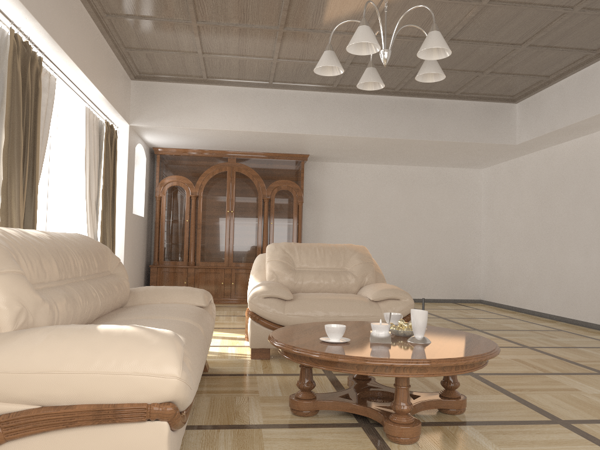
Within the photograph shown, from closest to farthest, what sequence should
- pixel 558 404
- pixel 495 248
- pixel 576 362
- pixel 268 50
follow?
pixel 558 404
pixel 576 362
pixel 268 50
pixel 495 248

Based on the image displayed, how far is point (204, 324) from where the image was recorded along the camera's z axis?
280 cm

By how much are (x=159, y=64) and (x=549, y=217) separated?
5348 millimetres

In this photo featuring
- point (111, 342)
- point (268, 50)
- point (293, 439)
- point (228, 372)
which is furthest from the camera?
point (268, 50)

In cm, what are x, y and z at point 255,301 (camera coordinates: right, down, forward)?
(-34, 57, 390)

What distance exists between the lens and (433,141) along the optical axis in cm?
684

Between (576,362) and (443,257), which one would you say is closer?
(576,362)

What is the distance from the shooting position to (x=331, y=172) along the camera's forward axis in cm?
864

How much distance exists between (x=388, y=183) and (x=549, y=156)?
2569 millimetres

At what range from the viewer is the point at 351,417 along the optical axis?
2.60 metres

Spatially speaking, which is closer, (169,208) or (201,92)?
(201,92)

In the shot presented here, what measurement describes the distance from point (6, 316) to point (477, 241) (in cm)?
825

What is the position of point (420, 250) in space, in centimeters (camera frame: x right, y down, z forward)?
(203, 43, 877)

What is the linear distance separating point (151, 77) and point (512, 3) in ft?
13.4

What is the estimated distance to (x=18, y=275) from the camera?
1.78 metres

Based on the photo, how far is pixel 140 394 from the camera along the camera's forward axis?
1558 millimetres

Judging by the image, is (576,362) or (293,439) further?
(576,362)

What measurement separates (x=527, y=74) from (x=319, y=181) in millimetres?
3645

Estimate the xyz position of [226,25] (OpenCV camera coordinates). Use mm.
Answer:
(-679, -1842, 4798)

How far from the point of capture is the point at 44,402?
1535 millimetres

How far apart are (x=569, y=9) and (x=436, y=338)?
3.28 meters

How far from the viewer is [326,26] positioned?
15.8 feet

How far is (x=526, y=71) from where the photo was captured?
5.86 meters
